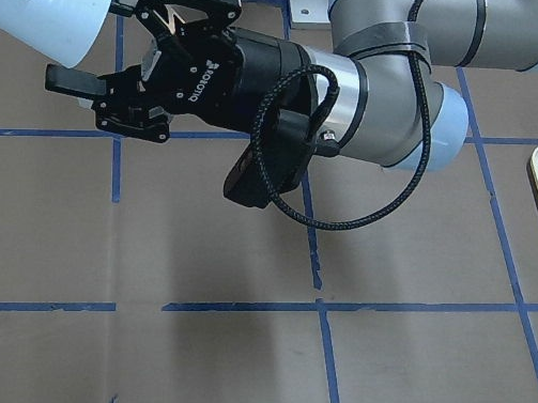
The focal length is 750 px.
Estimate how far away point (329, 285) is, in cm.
87.6
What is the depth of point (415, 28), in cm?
60.4
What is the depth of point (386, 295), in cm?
87.5
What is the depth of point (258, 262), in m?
0.888
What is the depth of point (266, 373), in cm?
82.5
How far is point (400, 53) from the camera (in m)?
0.586
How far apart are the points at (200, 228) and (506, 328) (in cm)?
37.3
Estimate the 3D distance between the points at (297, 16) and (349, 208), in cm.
31.6
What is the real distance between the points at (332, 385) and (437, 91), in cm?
37.3
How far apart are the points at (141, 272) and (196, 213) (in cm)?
10.5
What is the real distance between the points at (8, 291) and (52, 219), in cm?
10.4
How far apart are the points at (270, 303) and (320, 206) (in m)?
0.148
